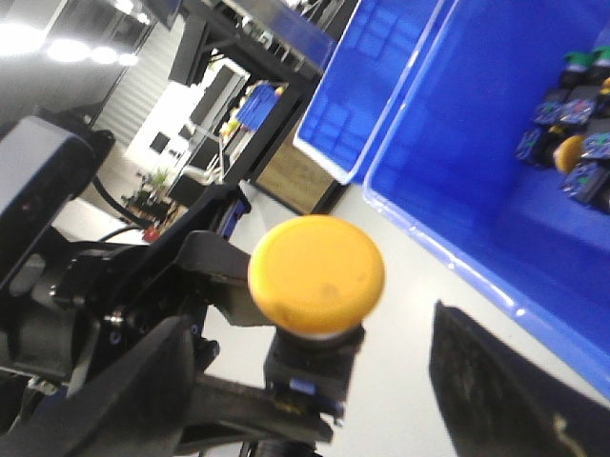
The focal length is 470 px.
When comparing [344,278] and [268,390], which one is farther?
[268,390]

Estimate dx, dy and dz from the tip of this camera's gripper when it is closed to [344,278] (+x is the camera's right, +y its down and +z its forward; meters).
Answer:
(0.009, -0.015, 0.009)

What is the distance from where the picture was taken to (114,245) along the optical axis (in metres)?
0.213

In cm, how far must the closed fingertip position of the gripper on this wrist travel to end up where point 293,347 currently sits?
3.4

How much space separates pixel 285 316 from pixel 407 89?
0.460 meters

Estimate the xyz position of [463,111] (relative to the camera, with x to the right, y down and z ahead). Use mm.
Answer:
(167, -115, 504)

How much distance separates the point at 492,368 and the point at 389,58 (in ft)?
2.994

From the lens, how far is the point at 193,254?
0.669 feet

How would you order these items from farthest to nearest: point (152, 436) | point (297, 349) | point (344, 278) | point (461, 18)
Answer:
point (461, 18) → point (297, 349) → point (344, 278) → point (152, 436)

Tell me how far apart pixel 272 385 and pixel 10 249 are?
0.339 feet

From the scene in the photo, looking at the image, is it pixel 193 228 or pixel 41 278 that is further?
pixel 193 228

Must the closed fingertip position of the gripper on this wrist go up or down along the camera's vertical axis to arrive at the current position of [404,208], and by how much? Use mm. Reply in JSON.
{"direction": "up", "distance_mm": 43}

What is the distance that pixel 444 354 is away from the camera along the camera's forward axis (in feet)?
0.352

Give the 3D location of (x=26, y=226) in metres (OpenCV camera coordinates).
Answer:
(-0.102, 0.003, 0.169)

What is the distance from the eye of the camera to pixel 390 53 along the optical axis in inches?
36.17

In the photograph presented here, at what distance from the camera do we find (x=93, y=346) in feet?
0.570

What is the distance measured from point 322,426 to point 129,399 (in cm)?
10.0

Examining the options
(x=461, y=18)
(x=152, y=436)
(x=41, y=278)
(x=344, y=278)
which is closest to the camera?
(x=152, y=436)

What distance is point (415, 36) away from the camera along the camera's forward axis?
0.896 metres

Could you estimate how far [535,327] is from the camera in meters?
0.243

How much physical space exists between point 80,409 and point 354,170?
20.49 inches

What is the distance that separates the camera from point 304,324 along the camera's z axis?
124 millimetres

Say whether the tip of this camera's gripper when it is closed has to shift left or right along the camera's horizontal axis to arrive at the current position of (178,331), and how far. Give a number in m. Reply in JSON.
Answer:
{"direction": "left", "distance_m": 0.030}

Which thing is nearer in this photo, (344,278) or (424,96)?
(344,278)

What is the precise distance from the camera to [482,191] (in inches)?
20.95

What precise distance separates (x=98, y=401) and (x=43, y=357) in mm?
126

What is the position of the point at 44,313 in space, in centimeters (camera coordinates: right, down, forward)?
(-10.2, 3.7, 18.2)
